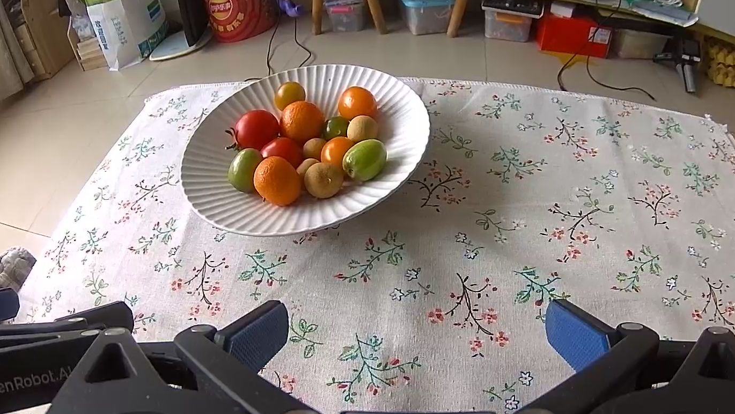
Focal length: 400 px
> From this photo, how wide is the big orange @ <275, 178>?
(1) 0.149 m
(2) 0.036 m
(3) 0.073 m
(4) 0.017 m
(2)
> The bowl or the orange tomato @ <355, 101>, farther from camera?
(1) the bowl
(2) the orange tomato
(2)
